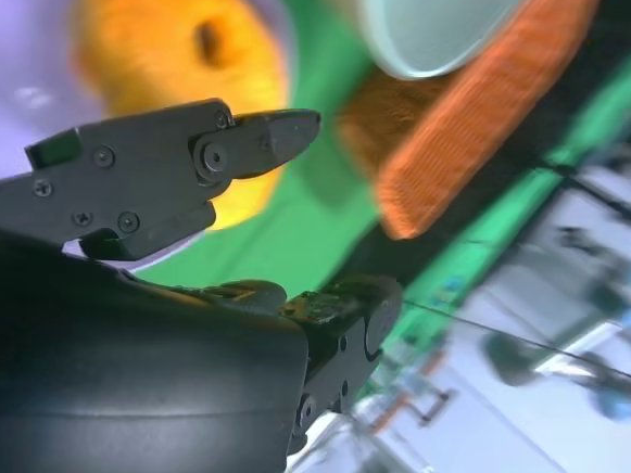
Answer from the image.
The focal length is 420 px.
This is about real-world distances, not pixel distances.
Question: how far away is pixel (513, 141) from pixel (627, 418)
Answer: 103.7 cm.

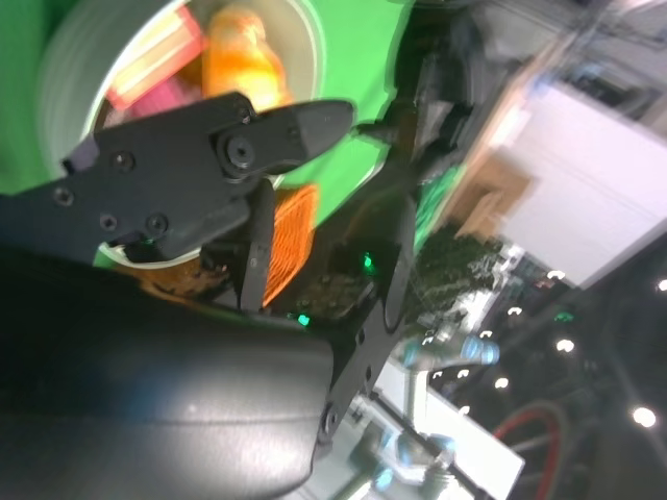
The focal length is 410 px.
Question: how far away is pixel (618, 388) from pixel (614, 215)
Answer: 207.1 cm.

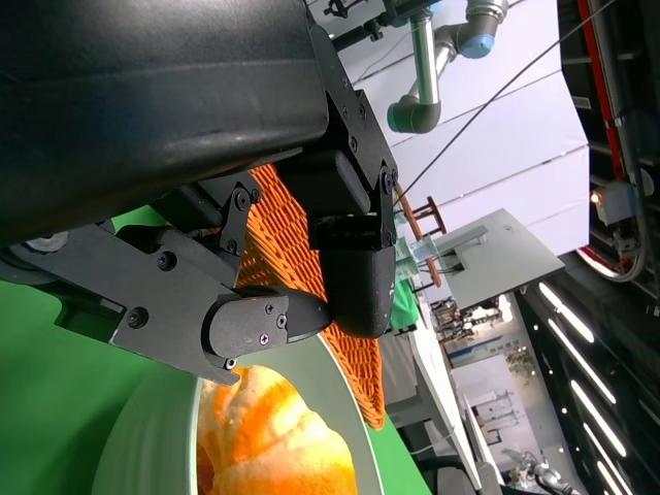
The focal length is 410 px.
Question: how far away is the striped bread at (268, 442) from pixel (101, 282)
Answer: 10.1 cm.

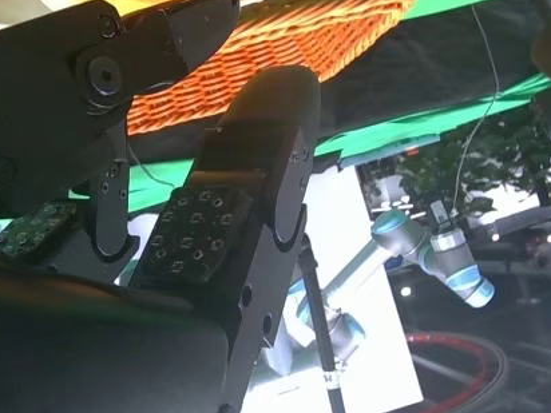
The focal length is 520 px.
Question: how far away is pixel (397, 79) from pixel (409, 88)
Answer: 2.6 cm.

